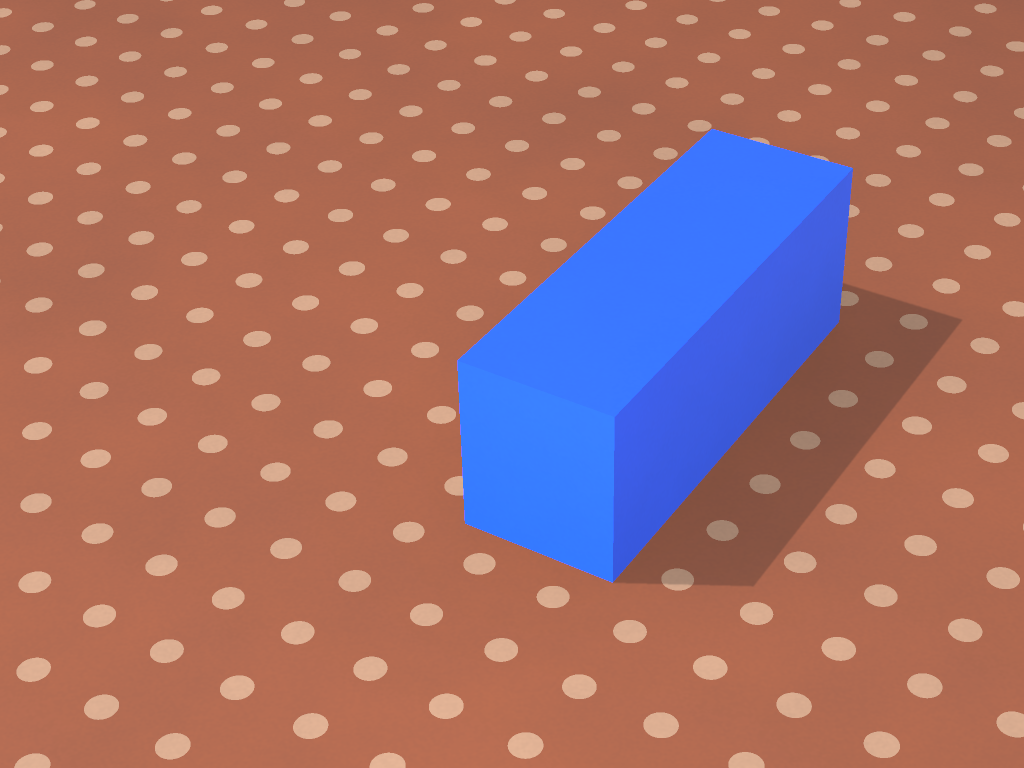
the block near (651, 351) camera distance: 33.9 cm
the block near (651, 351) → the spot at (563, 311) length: 1.9 cm
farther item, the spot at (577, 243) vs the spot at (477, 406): The spot at (577, 243)
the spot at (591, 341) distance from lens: 34.1 cm
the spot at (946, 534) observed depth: 35.4 cm
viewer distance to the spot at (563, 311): 34.9 cm
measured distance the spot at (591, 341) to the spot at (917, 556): 6.9 cm
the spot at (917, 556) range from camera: 34.9 cm
